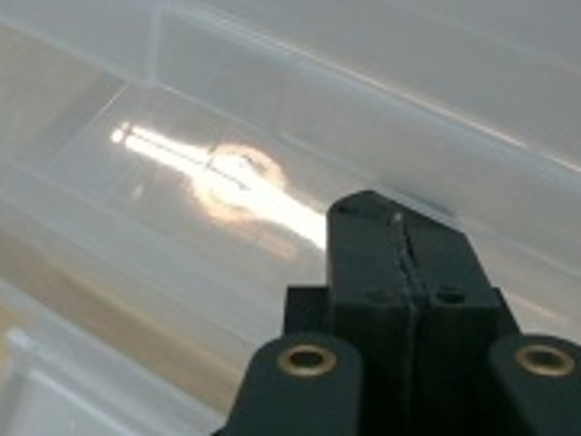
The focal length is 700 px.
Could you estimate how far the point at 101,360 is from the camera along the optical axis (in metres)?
0.276

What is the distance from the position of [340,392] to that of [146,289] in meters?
0.232

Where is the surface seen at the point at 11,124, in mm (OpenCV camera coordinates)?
(-135, -46, 346)

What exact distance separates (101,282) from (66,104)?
105mm

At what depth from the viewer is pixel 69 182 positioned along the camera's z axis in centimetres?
32.4

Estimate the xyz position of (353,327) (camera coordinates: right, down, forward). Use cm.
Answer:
(0.8, 1.3, 8.4)

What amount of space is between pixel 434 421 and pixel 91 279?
0.236 metres

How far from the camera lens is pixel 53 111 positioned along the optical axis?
0.350 metres

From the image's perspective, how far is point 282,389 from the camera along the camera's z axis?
0.071m

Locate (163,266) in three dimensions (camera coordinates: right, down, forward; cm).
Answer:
(-5.3, 2.0, 29.9)

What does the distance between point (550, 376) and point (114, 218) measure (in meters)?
0.262

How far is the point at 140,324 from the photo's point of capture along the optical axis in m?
0.284

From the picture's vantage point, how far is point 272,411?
68 millimetres

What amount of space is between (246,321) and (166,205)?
0.068 m

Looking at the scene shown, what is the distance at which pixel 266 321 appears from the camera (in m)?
0.283

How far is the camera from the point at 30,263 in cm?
30.2

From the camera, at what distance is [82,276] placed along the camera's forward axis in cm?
29.8
